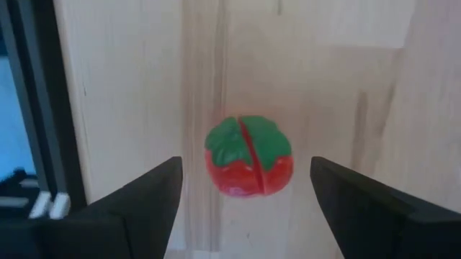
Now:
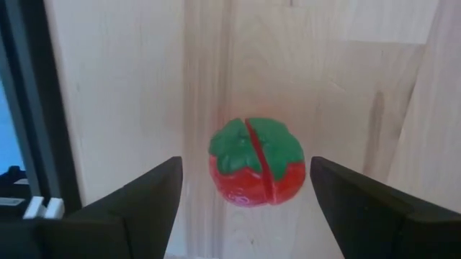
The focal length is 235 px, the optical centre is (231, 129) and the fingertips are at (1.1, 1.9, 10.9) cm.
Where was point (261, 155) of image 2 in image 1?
[252, 149]
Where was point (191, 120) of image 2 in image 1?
[189, 120]
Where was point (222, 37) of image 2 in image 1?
[216, 41]
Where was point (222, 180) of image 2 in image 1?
[216, 172]
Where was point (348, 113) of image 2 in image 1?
[335, 112]
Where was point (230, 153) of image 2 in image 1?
[224, 147]
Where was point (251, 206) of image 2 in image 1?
[244, 196]
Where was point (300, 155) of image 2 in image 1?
[287, 150]
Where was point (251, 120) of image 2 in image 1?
[243, 118]
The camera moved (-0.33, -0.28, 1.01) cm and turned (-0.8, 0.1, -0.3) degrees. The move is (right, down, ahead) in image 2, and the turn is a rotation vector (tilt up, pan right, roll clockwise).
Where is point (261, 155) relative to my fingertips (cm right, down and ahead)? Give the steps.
Match in image 1: (252, 149)
Lens distortion: small
With the camera's turn undone = (252, 149) rotated by (0.8, -0.1, 0.3) degrees = (251, 146)
Parallax in x = 251 - 261 = -10 px
Pixels from centre = 251 - 231 = 20 px
Depth = (focal length × move right - pixels from centre × move ahead) / parallax = (235 × (-0.33) - 20 × 1.01) / (-10) = (-77.55 - 20.2) / (-10) = -97.75 / (-10) = 9.8 cm
Right of the camera = (x - centre x) × depth / focal length = (261 - 231) × 9.8 / 235 = 1.3 cm
Down from the camera = (y - centre y) × depth / focal length = (155 - 129) × 9.8 / 235 = 1.1 cm
From the fingertips = (right, down, depth) - fingertips = (1.3, 1.1, 9.8) - (1.1, 1.9, 10.9) = (0.2, -0.8, -1.1) cm
Between the fingers? maybe
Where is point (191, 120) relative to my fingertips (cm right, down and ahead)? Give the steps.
Match in image 1: (189, 120)
Lens distortion: small
With the camera's turn undone = (189, 120) rotated by (0.8, -0.1, 0.3) degrees = (189, 116)
Parallax in y = 116 - 120 = -4 px, too small to triangulate
Depth by eye ≈ 13.7 cm
Right of the camera = (x - centre x) × depth / focal length = (191 - 231) × 13.7 / 235 = -2.3 cm
Down from the camera = (y - centre y) × depth / focal length = (120 - 129) × 13.7 / 235 = -0.5 cm
From the fingertips = (right, down, depth) - fingertips = (-2.3, -0.5, 13.7) - (1.1, 1.9, 10.9) = (-3.4, -2.4, 2.8) cm
Between the fingers? no
